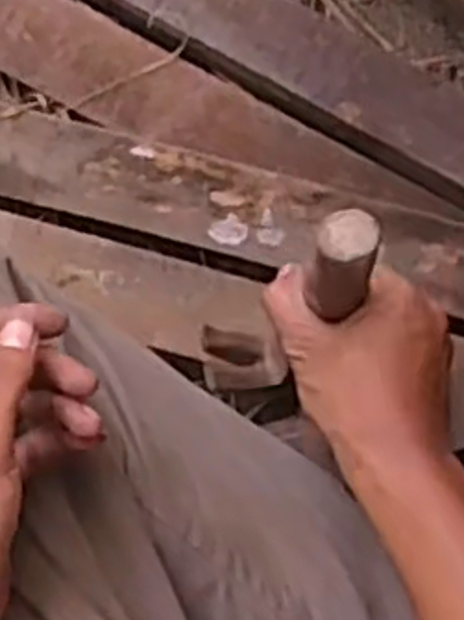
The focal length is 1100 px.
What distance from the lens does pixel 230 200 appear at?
691 millimetres

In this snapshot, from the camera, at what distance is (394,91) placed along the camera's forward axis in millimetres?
706

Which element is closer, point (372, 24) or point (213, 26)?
point (213, 26)

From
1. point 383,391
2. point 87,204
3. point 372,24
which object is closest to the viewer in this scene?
point 383,391

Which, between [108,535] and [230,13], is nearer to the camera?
[108,535]

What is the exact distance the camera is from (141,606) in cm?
49.2

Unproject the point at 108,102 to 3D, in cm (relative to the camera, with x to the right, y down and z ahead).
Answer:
(-8.2, -13.8, 72.2)

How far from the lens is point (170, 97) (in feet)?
2.351

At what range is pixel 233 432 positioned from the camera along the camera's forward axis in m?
0.599

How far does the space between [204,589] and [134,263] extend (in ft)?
0.719

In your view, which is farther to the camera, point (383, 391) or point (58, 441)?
point (383, 391)

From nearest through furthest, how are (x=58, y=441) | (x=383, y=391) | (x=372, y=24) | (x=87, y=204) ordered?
(x=58, y=441), (x=383, y=391), (x=87, y=204), (x=372, y=24)

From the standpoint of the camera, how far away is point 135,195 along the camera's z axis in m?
0.682

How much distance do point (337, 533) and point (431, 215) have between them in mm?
212

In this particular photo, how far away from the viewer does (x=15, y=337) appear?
0.434 meters

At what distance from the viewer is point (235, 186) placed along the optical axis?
69.0 cm

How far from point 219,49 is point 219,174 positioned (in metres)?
0.087

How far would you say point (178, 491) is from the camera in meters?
0.555

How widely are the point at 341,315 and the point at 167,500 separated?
12.4 cm

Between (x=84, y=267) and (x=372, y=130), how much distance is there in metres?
0.204

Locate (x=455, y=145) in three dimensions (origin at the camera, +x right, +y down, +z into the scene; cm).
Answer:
(14.2, -10.5, 70.8)

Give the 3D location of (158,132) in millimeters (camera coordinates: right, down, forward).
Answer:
(-49, -118, 722)

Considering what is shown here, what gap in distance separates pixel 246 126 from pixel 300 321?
0.206 meters
